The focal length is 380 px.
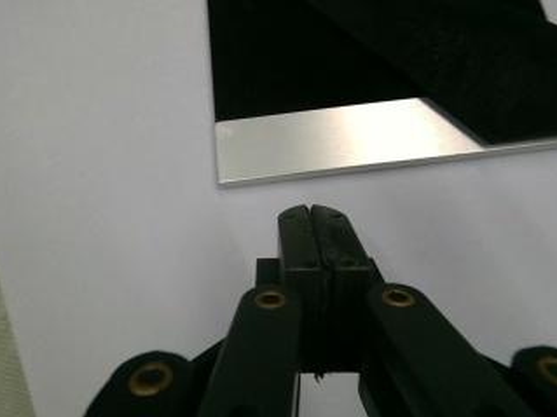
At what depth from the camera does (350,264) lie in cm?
7.8

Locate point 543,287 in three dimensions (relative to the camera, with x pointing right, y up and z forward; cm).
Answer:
(10.8, -3.2, 15.4)

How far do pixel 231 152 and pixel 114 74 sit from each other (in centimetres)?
7.6

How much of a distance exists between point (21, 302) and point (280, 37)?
0.558 ft

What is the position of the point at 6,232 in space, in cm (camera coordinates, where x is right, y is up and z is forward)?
(-12.4, -1.1, 17.0)

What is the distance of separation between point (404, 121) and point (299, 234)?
0.11m

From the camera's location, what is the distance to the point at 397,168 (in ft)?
0.56

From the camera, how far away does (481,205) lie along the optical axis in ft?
0.54

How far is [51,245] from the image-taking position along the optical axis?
0.551ft

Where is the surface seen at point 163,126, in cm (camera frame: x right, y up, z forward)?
(-5.5, 3.9, 18.1)

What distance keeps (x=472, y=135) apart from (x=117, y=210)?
16.4 cm

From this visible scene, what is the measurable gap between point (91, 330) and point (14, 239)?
0.185ft

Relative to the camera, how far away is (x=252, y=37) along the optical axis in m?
0.19

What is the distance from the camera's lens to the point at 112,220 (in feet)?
0.56

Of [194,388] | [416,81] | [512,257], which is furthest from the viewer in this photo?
[416,81]

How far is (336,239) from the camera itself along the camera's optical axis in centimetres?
8.6

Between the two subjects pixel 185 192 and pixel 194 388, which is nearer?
pixel 194 388

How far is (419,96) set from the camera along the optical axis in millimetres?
178

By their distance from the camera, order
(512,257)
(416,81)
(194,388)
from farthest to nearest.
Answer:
(416,81), (512,257), (194,388)

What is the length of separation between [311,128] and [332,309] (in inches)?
4.52

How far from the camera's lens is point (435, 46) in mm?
183

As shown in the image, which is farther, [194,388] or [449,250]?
[449,250]

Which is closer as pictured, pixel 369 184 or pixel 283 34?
pixel 369 184
